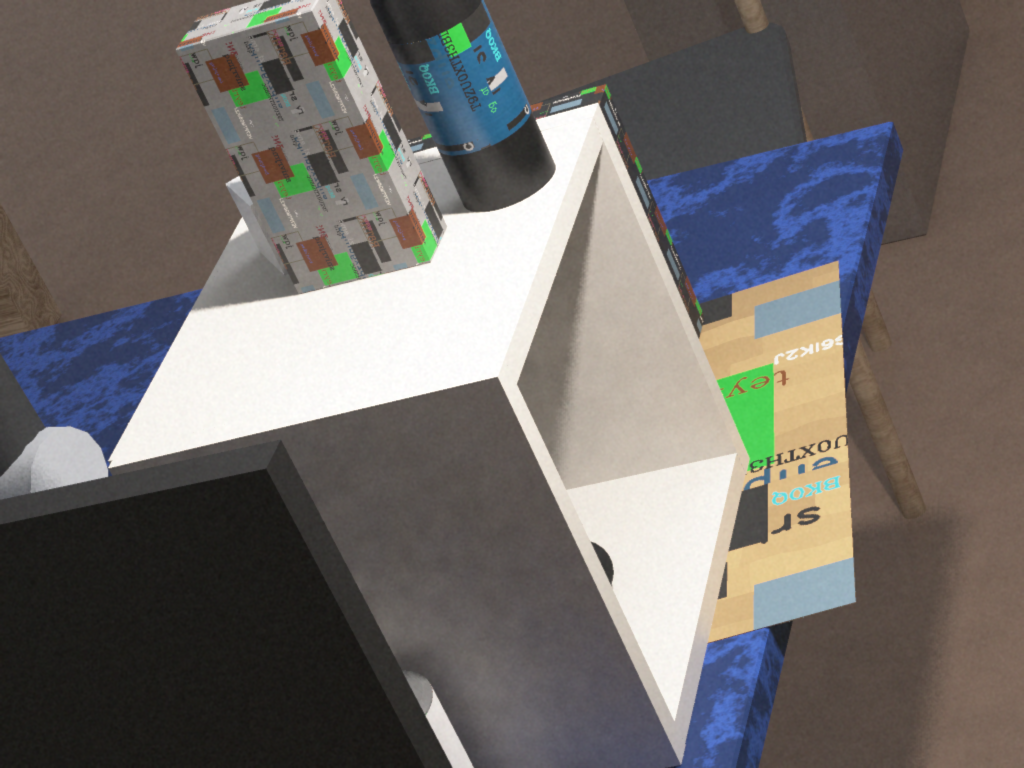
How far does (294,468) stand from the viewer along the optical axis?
44.14 inches

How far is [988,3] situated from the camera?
412.4 centimetres

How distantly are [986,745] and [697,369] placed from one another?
1084mm

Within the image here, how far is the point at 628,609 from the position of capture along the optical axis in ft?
5.513

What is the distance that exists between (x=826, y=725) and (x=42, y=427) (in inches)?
45.32

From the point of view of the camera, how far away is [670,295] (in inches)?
67.92

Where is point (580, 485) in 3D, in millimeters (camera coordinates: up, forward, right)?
(-67, 1822, 45)

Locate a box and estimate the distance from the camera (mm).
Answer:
(313, 140), 1551 mm

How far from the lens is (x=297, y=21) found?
1509 millimetres

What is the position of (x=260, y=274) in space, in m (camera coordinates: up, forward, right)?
(0.066, 1.662, -0.152)

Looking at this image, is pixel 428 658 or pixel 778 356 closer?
pixel 428 658

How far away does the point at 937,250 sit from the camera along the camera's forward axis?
3564 mm

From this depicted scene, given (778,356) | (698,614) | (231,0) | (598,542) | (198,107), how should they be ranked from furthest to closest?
(231,0) → (198,107) → (778,356) → (598,542) → (698,614)

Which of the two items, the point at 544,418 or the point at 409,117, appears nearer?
the point at 544,418

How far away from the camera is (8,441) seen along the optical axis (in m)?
1.919

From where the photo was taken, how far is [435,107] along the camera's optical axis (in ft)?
5.174

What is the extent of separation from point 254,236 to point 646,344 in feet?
0.859

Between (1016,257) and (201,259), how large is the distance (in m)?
1.529
